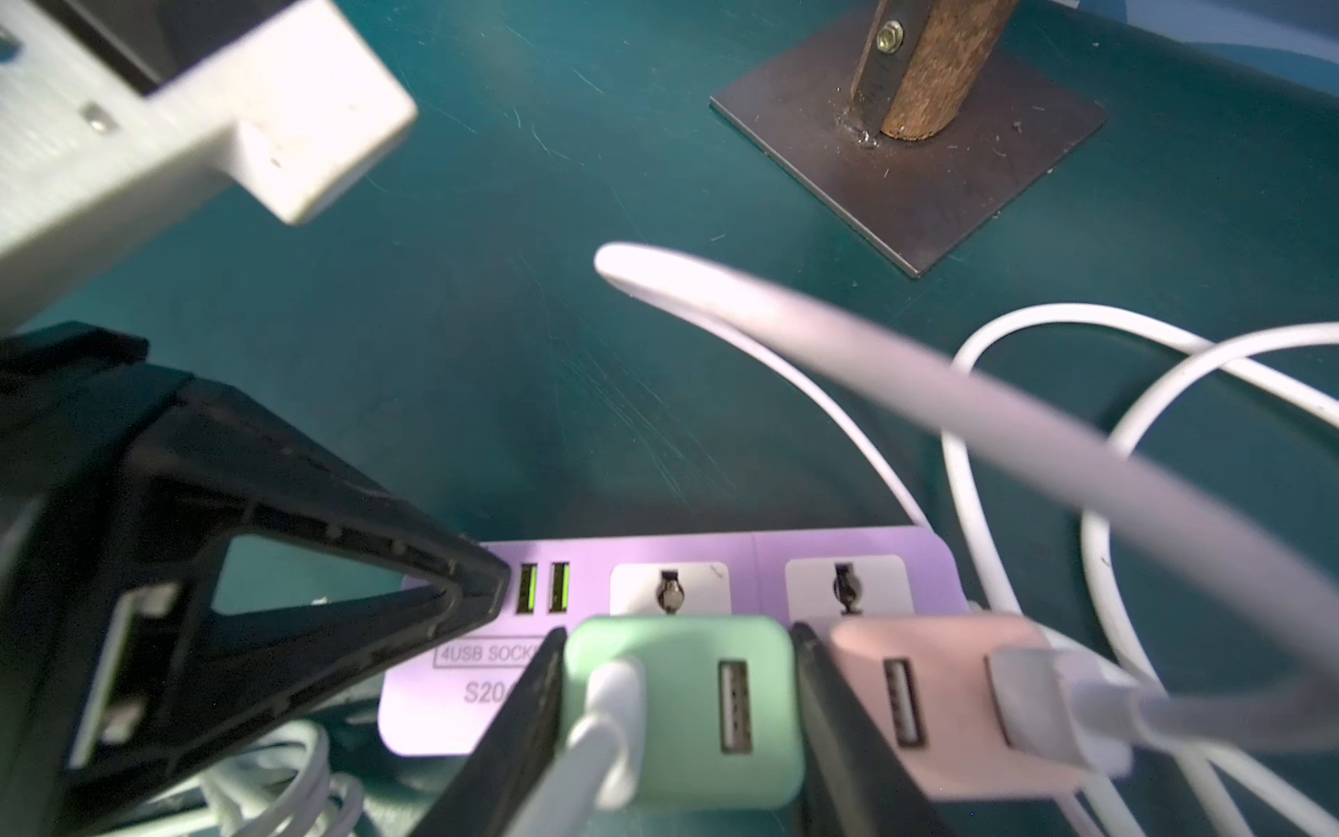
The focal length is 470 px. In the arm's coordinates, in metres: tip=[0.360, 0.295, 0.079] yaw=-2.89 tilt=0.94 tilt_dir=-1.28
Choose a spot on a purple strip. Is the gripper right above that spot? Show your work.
Purple strip: at (854, 545)
Where the gripper would land: (695, 664)
Offset right in the image: about 0.048 m
Offset up in the image: about 0.029 m
Image right, in the arm's axes = (cos(yaw), sin(yaw)) = (cos(-2.89), sin(-2.89)) = (-0.969, -0.249)
Image up, in the arm's axes = (-sin(yaw), cos(yaw)) = (0.249, -0.969)
Move = offset right * image right + offset up * image up = 0.048 * (-0.969, -0.249) + 0.029 * (0.249, -0.969) = (-0.039, -0.040) m
Goal = tip + move = (0.360, 0.295) + (-0.039, -0.040) = (0.321, 0.255) m
Length of the move = sqrt((-0.039)^2 + (-0.040)^2) = 0.056 m
Lined up (within 0.02 m)? 0.056 >= 0.02, so no
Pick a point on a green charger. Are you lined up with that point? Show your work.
Green charger: at (689, 752)
Where the gripper would land: (695, 664)
Offset right in the image: about -0.001 m
Offset up in the image: about -0.012 m
Image right, in the arm's axes = (cos(yaw), sin(yaw)) = (cos(-2.89), sin(-2.89)) = (-0.969, -0.249)
Image up, in the arm's axes = (-sin(yaw), cos(yaw)) = (0.249, -0.969)
Move = offset right * image right + offset up * image up = -0.001 * (-0.969, -0.249) + (-0.012) * (0.249, -0.969) = (-0.002, 0.012) m
Goal = tip + move = (0.360, 0.295) + (-0.002, 0.012) = (0.358, 0.307) m
Length of the move = sqrt((-0.002)^2 + 0.012^2) = 0.012 m
Lined up (within 0.02 m)? 0.012 < 0.02, so yes
